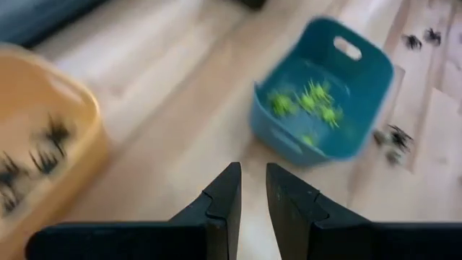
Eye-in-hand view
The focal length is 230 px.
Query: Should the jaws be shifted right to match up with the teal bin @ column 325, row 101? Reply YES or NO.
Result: YES
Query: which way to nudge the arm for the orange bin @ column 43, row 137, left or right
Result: Left
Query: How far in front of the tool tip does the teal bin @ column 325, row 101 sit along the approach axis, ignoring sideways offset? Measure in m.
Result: 0.170 m
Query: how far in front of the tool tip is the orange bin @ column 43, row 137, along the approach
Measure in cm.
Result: 8.5 cm
